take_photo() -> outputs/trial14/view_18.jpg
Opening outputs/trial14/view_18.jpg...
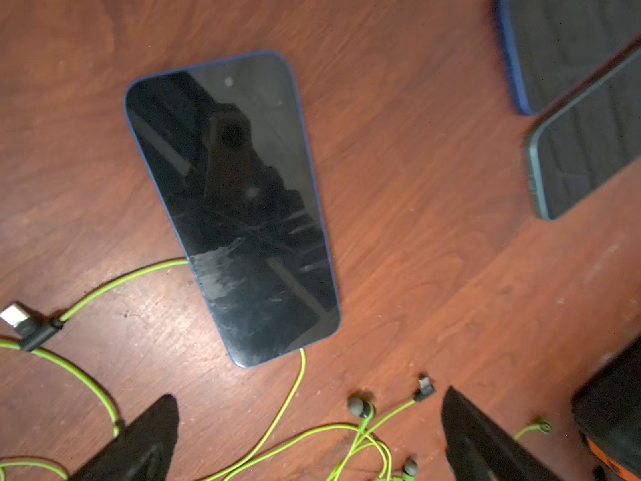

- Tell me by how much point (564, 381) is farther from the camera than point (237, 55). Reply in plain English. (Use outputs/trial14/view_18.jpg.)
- That's about 0.215 meters.
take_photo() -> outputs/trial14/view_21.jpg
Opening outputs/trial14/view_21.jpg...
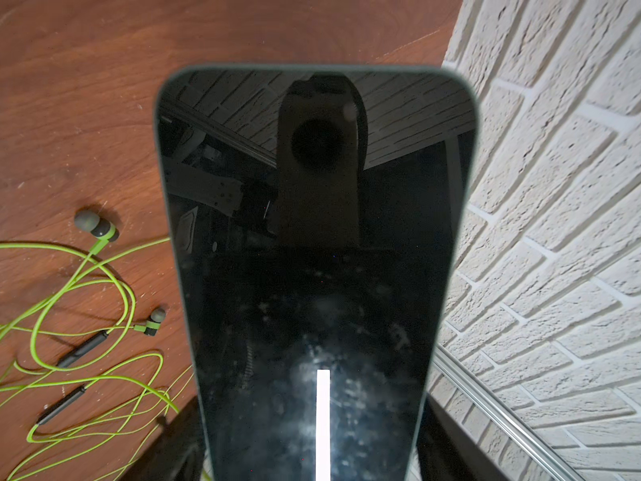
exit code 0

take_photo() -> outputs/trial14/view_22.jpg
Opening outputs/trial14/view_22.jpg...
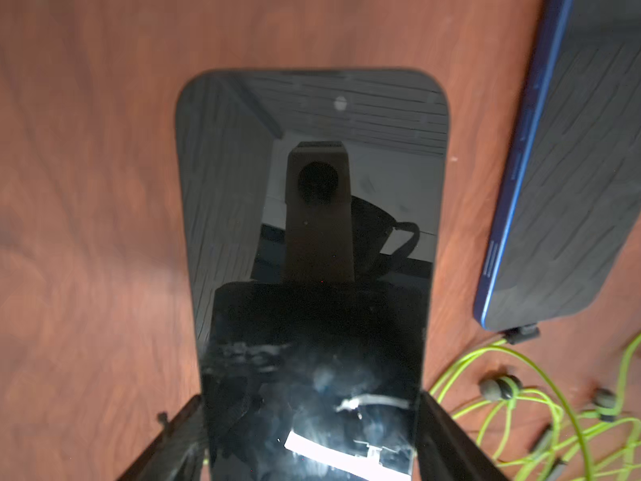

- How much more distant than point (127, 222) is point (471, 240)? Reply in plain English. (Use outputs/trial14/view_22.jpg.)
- Point (471, 240) is farther by 0.037 meters.
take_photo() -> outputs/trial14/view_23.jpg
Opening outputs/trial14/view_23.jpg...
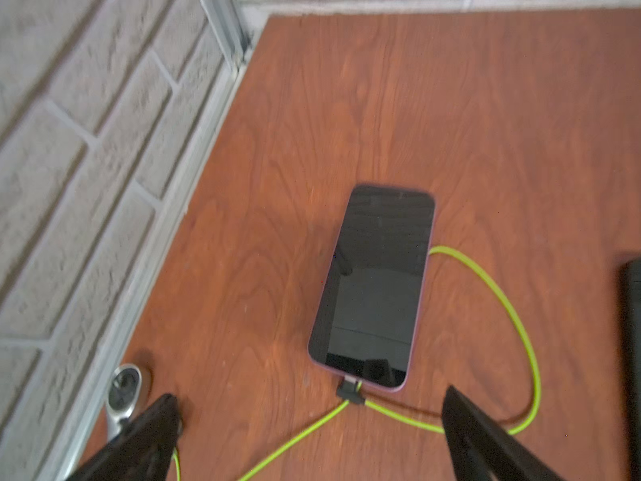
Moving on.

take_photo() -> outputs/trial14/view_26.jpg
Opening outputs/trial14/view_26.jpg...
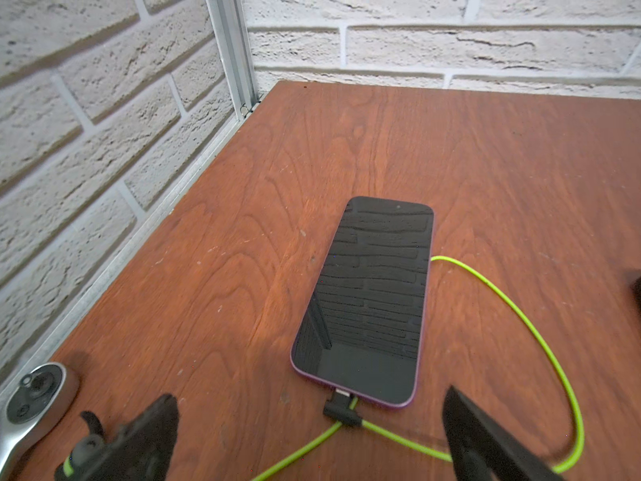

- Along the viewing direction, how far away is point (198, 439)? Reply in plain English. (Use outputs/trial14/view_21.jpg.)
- It's roughly 0.079 meters from the lens.
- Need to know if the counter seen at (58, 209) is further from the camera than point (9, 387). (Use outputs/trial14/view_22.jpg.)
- no
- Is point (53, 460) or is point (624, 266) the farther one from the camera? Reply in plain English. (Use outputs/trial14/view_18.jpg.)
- Point (624, 266) sits farther back.
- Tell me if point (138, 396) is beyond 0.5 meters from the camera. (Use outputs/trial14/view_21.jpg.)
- no
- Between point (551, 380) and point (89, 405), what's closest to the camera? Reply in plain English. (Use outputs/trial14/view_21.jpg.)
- The nearer one is point (89, 405).
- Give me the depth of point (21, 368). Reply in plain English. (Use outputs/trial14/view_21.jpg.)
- Roughly 0.187 meters from the viewpoint.
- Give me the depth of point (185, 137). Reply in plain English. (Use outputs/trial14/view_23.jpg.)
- It's about 0.322 meters away.
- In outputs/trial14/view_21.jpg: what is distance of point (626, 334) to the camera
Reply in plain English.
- Approximately 0.392 meters.
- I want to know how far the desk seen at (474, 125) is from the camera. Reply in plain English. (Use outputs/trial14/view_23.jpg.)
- Looks like 0.259 meters.
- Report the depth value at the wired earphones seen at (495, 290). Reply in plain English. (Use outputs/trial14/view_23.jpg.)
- Approximately 0.201 meters.
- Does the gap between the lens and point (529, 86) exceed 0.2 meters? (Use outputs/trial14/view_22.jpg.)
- no
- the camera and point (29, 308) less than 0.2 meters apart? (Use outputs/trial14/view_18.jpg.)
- yes
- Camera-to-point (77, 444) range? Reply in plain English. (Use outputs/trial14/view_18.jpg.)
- Around 0.151 meters.
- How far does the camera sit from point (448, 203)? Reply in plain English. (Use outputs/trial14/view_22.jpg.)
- Roughly 0.123 meters from the viewpoint.
